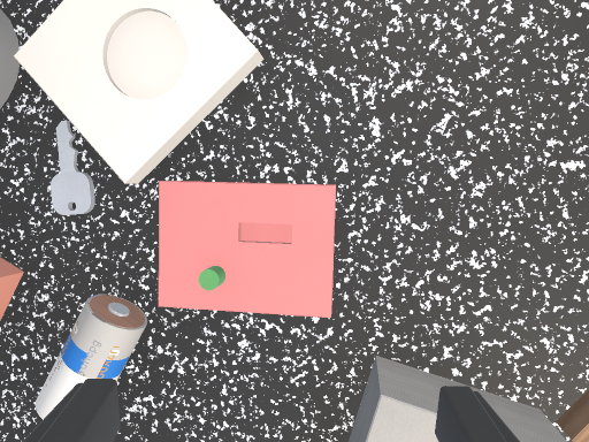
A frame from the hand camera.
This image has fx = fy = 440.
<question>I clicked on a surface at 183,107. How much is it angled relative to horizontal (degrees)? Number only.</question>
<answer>0</answer>
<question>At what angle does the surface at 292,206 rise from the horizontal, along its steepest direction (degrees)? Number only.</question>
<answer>0</answer>
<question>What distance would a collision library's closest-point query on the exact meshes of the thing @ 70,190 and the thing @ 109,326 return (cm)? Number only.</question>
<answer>4</answer>
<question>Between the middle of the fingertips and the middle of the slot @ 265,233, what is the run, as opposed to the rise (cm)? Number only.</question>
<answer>4</answer>
